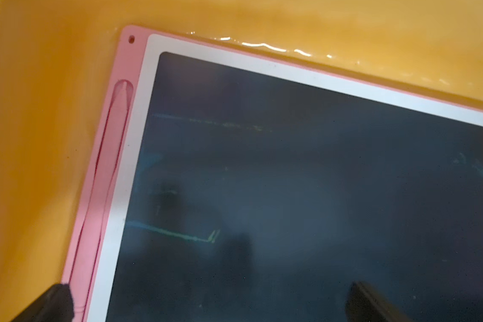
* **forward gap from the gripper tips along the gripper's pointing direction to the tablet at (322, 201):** 7.0 centimetres
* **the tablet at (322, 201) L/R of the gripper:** right
